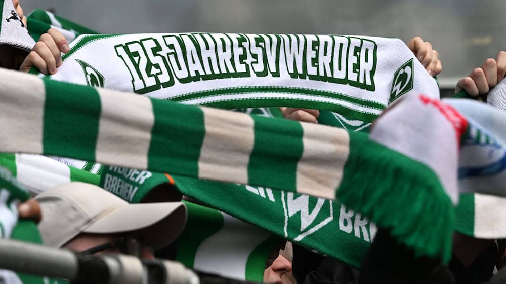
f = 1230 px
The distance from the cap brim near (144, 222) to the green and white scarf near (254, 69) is 0.73 m.
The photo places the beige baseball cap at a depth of 2.05 m.
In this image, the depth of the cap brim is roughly 2.01 m.
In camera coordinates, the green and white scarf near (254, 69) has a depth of 2.66 m.
